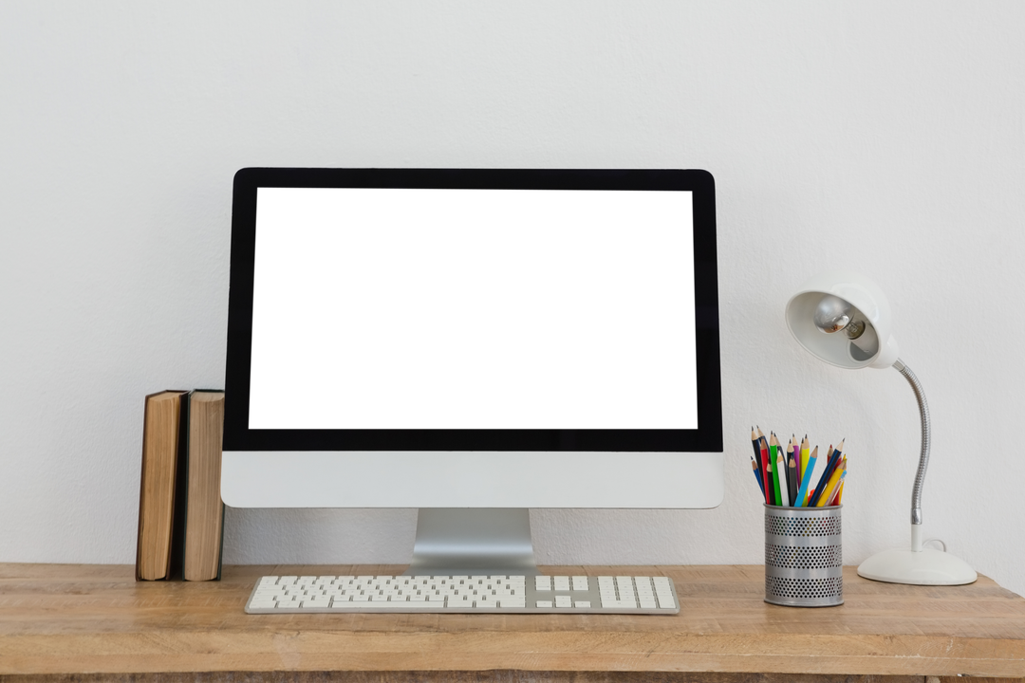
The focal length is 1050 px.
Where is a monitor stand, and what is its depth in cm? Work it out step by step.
Position in the image: (473, 543)
Endpoints: (413, 544), (531, 543)
Apparent size = sqrt((531 - 413)^2 + (544 - 543)^2) = 118 px
Actual size: about 12.8 cm
Distance = focal length * actual size / apparent size = 1050 * 12.8 / 118 = 113.9 cm
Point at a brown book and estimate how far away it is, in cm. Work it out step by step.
Position in the image: (204, 488)
Endpoints: (200, 580), (204, 389)
Apparent size = sqrt((204 - 200)^2 + (580 - 389)^2) = 191 px
Actual size: about 20.8 cm
Distance = focal length * actual size / apparent size = 1050 * 20.8 / 191 = 114.3 cm
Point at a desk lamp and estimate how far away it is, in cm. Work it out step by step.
Position in the image: (854, 344)
Endpoints: (829, 273), (934, 583)
Apparent size = sqrt((934 - 829)^2 + (583 - 273)^2) = 327 px
Actual size: about 36.1 cm
Distance = focal length * actual size / apparent size = 1050 * 36.1 / 327 = 115.9 cm
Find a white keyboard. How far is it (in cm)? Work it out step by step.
Position in the image: (464, 594)
Endpoints: (249, 597), (674, 594)
Apparent size = sqrt((674 - 249)^2 + (597 - 594)^2) = 425 px
Actual size: about 41.3 cm
Distance = focal length * actual size / apparent size = 1050 * 41.3 / 425 = 102.0 cm
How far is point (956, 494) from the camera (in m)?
1.28
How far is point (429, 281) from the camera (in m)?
1.12
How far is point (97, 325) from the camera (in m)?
1.27
